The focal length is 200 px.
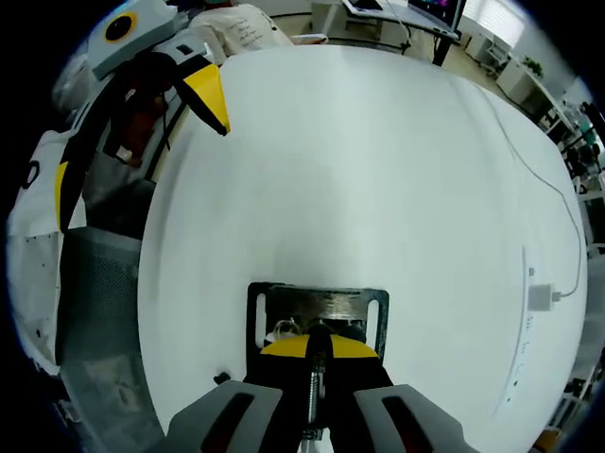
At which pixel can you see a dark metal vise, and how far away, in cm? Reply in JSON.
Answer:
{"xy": [257, 304], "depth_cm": 18.4}

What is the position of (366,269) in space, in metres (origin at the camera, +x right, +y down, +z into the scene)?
(0.052, 0.029, 0.189)

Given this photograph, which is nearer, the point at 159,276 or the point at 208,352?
the point at 208,352

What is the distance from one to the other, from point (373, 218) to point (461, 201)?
128 mm

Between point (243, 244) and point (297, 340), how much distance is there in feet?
0.423

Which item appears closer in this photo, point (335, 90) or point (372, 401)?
point (372, 401)

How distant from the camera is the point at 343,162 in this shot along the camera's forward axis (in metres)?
0.214

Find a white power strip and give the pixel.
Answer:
(534, 298)

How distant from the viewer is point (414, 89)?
244 millimetres

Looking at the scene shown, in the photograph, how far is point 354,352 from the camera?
0.273 feet

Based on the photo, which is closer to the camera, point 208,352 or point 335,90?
point 208,352

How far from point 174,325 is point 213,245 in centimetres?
11.3

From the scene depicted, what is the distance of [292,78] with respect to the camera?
255 millimetres

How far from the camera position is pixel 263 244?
198 millimetres

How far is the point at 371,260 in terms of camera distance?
19.0cm

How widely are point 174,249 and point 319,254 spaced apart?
6.89 inches

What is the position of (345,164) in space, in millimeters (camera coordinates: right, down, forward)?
(37, -85, 213)

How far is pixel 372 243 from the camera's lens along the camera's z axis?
194mm

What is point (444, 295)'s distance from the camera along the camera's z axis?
7.00 inches
